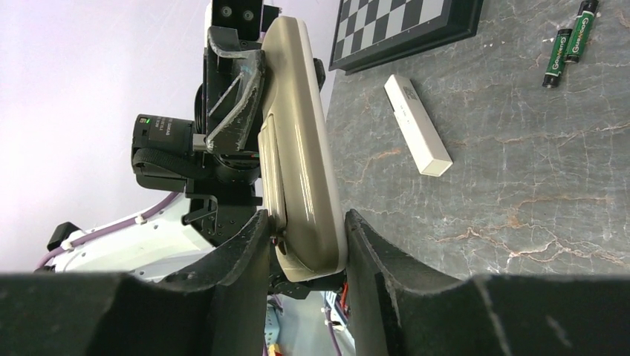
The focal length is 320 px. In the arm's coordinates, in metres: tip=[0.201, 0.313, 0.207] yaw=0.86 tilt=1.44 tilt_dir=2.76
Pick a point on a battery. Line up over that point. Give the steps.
Battery: pixel (556, 61)
Spot straight below the gripper: (577, 239)
Error right in the image ~ 0.023 m (measured in the arm's xy plane; from this camera angle, the point appears left of the landing spot)
Error up in the image ~ 0.132 m
Image right, in the arm's axes = (cos(yaw), sin(yaw)) = (cos(0.86), sin(0.86)) = (0.652, 0.758)
Image up, in the arm's axes = (-sin(yaw), cos(yaw)) = (-0.758, 0.652)
Move = error right * image right + error up * image up = 0.023 * (0.652, 0.758) + 0.132 * (-0.758, 0.652) = (-0.085, 0.103) m
New position = tip + move = (0.201, 0.313) + (-0.085, 0.103) = (0.116, 0.416) m
Distance to move = sqrt((-0.085)**2 + 0.103**2) = 0.134 m
Lined up before moving (within 0.02 m)? 0.134 >= 0.02, so no
